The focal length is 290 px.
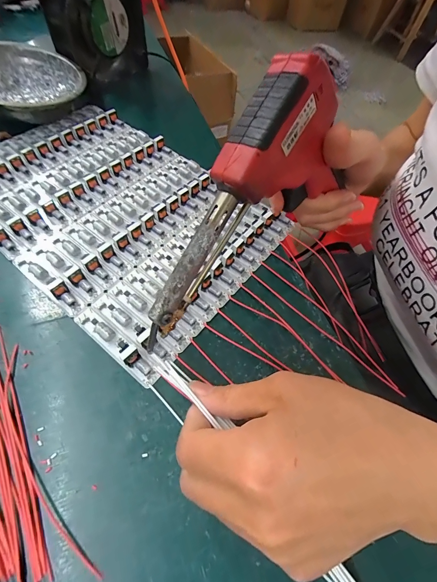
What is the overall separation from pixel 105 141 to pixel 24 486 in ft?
1.020

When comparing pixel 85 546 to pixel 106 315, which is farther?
pixel 106 315

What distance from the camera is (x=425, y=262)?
0.215 metres

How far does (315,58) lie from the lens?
0.473 ft

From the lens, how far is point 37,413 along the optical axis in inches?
6.97

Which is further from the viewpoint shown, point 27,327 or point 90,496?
point 27,327

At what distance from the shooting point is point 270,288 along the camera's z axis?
0.772 ft

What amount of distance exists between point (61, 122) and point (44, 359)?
0.278 m

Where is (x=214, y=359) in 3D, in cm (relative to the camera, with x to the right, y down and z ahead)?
(-0.3, 4.7, 20.3)

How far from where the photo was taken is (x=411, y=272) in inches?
8.98

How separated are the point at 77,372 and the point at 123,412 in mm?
41

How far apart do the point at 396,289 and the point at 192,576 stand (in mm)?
239

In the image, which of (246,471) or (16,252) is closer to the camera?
(246,471)

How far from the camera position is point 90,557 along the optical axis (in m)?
0.148

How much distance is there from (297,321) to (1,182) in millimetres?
302

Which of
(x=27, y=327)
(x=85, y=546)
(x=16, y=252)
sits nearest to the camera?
(x=85, y=546)

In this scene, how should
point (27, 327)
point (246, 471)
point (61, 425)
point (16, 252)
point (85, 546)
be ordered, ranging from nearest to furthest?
point (246, 471)
point (85, 546)
point (61, 425)
point (27, 327)
point (16, 252)

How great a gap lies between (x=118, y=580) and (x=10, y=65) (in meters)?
0.500

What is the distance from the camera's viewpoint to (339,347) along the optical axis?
213 mm

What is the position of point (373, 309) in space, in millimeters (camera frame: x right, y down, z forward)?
(169, 20, 317)

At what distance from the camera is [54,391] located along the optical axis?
0.184 m

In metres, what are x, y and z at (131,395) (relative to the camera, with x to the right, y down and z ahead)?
(-0.055, 0.065, 0.187)

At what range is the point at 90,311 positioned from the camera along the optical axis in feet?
0.690
